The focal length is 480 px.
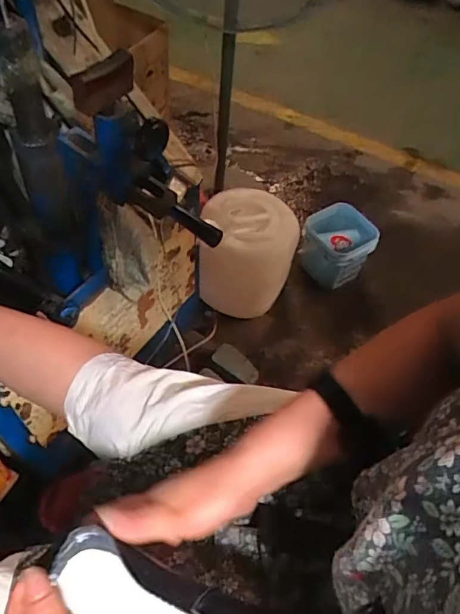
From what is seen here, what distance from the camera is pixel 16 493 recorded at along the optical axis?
3.796ft

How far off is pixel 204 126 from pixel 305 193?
59.7 centimetres

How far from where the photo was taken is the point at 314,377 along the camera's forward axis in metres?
1.53

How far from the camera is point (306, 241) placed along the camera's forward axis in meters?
1.69

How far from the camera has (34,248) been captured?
962 mm

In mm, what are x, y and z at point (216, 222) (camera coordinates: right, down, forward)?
(-41, -260, 1468)

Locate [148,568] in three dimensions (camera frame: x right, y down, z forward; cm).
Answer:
(-6.1, 19.5, 35.7)

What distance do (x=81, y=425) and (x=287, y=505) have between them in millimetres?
258

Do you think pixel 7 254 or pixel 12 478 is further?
pixel 12 478

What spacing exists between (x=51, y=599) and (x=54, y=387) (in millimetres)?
336

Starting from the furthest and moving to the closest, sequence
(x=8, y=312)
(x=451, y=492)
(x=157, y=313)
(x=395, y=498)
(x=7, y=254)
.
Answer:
(x=157, y=313) > (x=7, y=254) > (x=8, y=312) > (x=395, y=498) > (x=451, y=492)

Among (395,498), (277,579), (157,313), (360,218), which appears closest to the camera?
(395,498)

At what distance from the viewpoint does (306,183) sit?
2163 millimetres

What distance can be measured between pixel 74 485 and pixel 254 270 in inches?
30.82

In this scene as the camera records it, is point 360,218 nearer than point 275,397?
No

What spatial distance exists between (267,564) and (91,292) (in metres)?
0.62

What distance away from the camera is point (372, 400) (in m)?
0.40

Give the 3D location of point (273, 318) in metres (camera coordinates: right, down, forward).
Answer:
(0.148, 0.040, 1.640)

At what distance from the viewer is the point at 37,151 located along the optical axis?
0.75 meters

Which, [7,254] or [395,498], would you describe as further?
[7,254]

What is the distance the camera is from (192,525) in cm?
36.6

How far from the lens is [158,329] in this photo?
49.67 inches

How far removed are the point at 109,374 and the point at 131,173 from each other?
0.916ft
